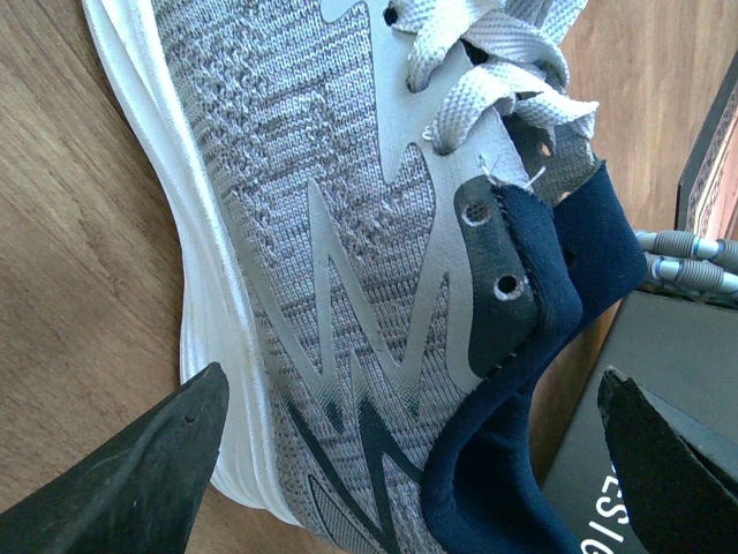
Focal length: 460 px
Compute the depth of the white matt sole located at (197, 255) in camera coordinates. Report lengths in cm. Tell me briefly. Close to 13.1 centimeters.
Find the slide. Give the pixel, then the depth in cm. I'd need a view that shows the slide, and this one doesn't.
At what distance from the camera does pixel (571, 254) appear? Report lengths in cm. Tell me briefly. Close to 11.5 centimeters.
